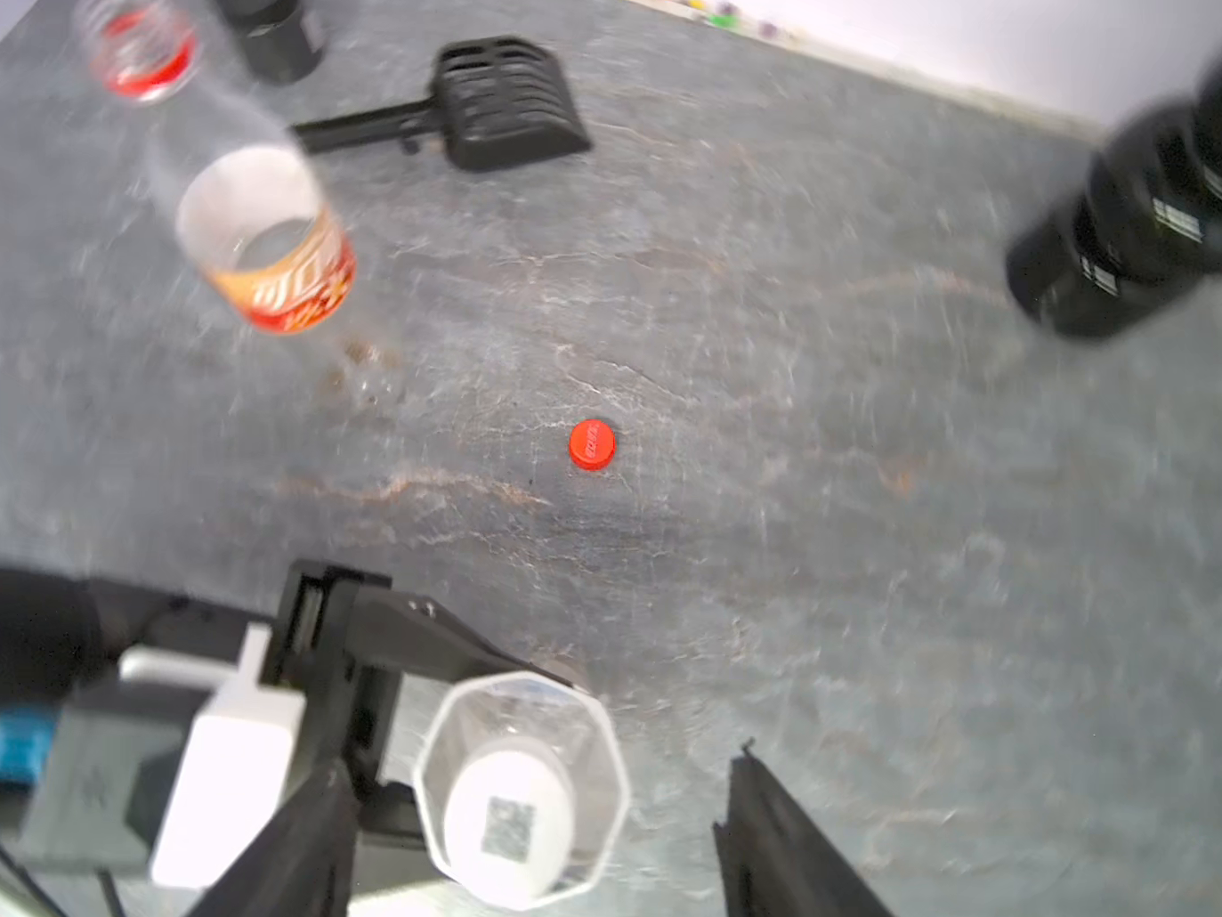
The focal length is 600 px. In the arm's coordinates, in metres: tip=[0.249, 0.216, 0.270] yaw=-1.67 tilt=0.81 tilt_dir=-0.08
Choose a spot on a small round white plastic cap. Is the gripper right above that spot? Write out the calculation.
Small round white plastic cap: at (508, 823)
Spot straight below the gripper: (544, 723)
Gap right in the picture ≈ -0.007 m
Gap up in the picture ≈ -0.011 m
Picture right, in the arm's axes = (cos(yaw), sin(yaw)) = (cos(-1.67), sin(-1.67)) = (-0.099, -0.995)
Picture up, in the arm's axes = (-sin(yaw), cos(yaw)) = (0.995, -0.099)
Move = gap right * picture right + gap up * picture up = -0.007 * (-0.099, -0.995) + (-0.011) * (0.995, -0.099) = (-0.010, 0.008) m
Target = tip + move = (0.249, 0.216) + (-0.010, 0.008) = (0.239, 0.224) m
Length of the move = sqrt((-0.010)^2 + 0.008^2) = 0.013 m
Lined up (within 0.02 m)? 0.013 < 0.02, so yes
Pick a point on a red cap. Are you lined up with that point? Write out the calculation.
Red cap: at (592, 437)
Spot straight below the gripper: (544, 723)
Gap right in the picture ≈ 0.029 m
Gap up in the picture ≈ 0.159 m
Picture right, in the arm's axes = (cos(yaw), sin(yaw)) = (cos(-1.67), sin(-1.67)) = (-0.099, -0.995)
Picture up, in the arm's axes = (-sin(yaw), cos(yaw)) = (0.995, -0.099)
Move = gap right * picture right + gap up * picture up = 0.029 * (-0.099, -0.995) + 0.159 * (0.995, -0.099) = (0.155, -0.045) m
Target = tip + move = (0.249, 0.216) + (0.155, -0.045) = (0.404, 0.171) m
Length of the move = sqrt(0.155^2 + (-0.045)^2) = 0.161 m
Lined up (within 0.02 m)? 0.161 >= 0.02, so no
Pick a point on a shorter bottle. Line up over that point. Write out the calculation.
Shorter bottle: at (236, 189)
Spot straight below the gripper: (544, 723)
Gap right in the picture ≈ -0.116 m
Gap up in the picture ≈ 0.180 m
Picture right, in the arm's axes = (cos(yaw), sin(yaw)) = (cos(-1.67), sin(-1.67)) = (-0.099, -0.995)
Picture up, in the arm's axes = (-sin(yaw), cos(yaw)) = (0.995, -0.099)
Move = gap right * picture right + gap up * picture up = -0.116 * (-0.099, -0.995) + 0.180 * (0.995, -0.099) = (0.191, 0.098) m
Target = tip + move = (0.249, 0.216) + (0.191, 0.098) = (0.440, 0.314) m
Length of the move = sqrt(0.191^2 + 0.098^2) = 0.215 m
Lined up before moving (within 0.02 m)? 0.215 >= 0.02, so no
